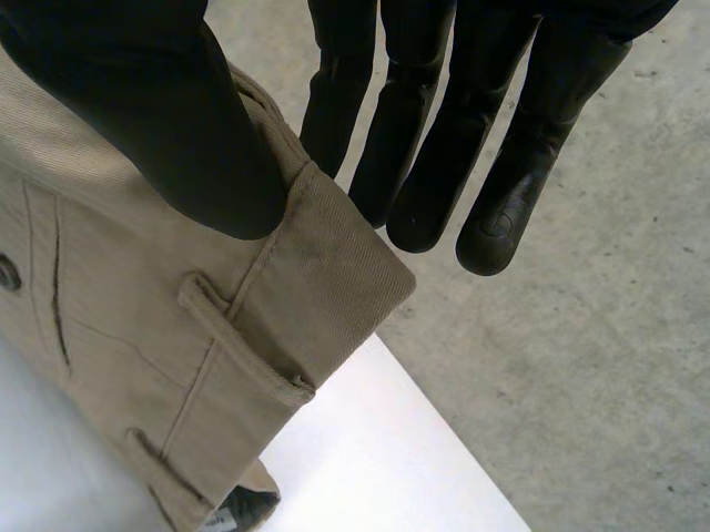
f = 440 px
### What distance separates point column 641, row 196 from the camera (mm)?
613 mm.

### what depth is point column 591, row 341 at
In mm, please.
649 mm.

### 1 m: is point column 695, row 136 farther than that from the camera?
No.

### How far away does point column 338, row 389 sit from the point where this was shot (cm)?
58.5 cm.

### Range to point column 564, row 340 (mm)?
665 mm.

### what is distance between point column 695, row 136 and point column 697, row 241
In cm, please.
14.1 cm.

